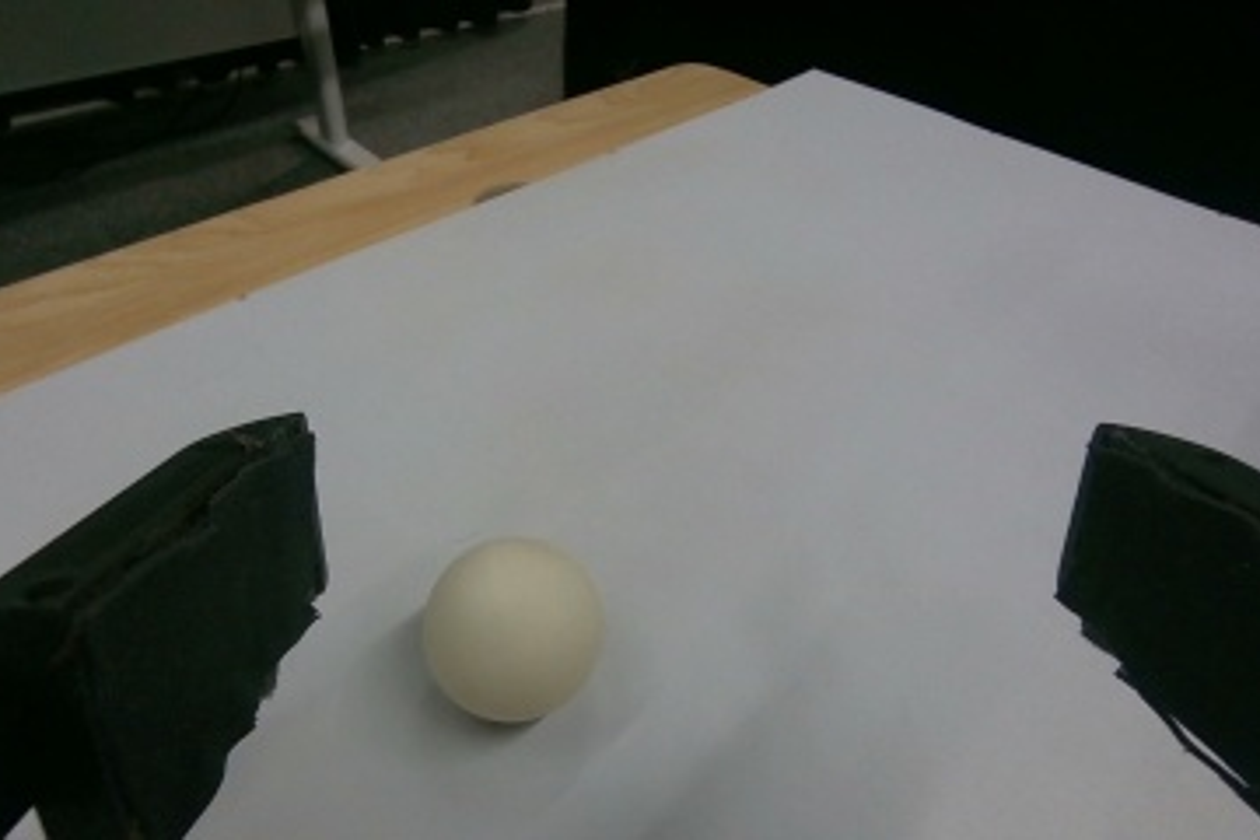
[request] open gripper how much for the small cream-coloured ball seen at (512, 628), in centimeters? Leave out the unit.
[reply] 3.9
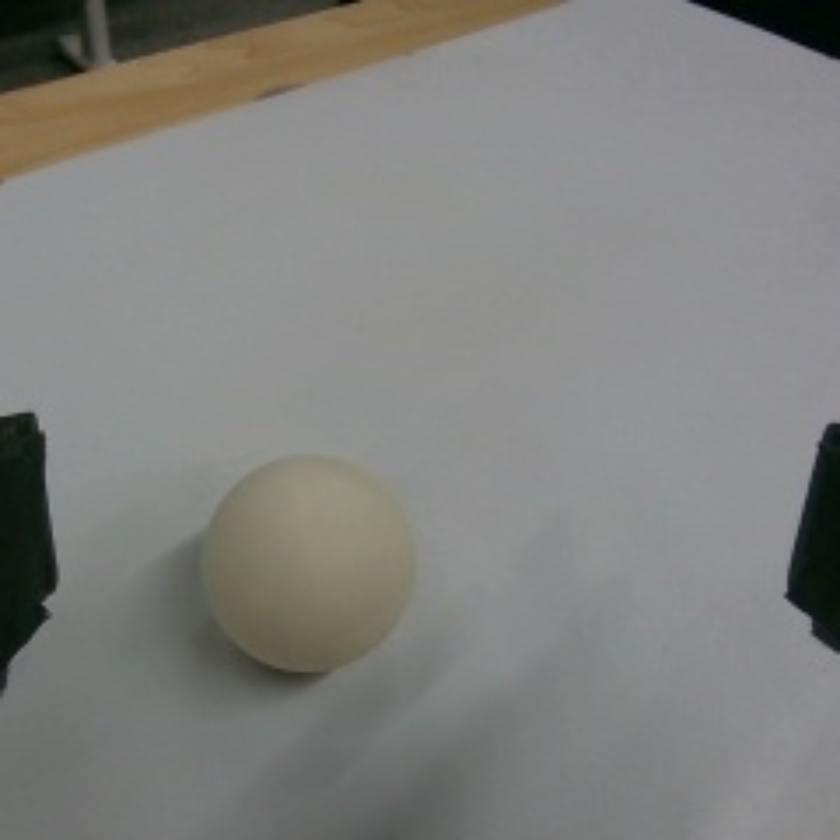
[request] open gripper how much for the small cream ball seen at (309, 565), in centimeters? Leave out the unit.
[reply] 3.8
